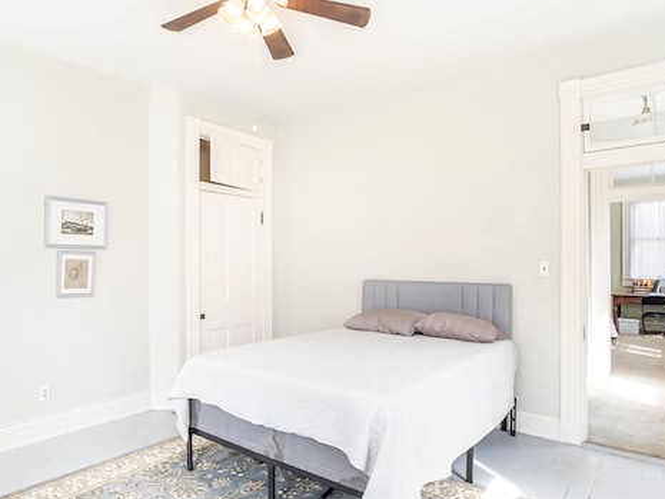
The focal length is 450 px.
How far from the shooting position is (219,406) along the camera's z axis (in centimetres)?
244

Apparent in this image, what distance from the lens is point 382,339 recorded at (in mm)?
3289

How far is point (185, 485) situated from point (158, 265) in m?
1.98

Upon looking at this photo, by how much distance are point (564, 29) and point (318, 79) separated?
70.2 inches

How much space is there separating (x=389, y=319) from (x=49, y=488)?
249cm

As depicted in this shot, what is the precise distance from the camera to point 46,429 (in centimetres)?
313

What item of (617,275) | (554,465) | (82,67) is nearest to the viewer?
(554,465)

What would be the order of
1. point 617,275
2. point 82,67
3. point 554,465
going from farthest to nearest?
point 617,275 → point 82,67 → point 554,465

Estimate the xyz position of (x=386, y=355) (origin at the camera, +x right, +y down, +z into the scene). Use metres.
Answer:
(0.33, 0.65, 2.72)

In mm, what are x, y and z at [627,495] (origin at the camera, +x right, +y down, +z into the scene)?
(1600, 1342, 2487)

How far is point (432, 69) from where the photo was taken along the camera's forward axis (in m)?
3.56

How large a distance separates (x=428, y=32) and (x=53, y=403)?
12.3ft

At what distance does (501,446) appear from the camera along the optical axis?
3.13m

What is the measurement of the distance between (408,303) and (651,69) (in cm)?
232

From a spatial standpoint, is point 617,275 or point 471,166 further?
point 617,275

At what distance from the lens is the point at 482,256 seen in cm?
364

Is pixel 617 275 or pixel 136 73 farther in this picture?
pixel 617 275

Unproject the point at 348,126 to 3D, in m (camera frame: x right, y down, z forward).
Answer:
(0.15, -1.21, 4.44)

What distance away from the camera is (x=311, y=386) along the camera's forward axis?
6.84 feet

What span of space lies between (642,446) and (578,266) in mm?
1316

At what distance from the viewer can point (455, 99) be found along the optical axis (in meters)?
3.80

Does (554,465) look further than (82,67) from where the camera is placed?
No

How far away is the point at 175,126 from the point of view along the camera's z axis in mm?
3904
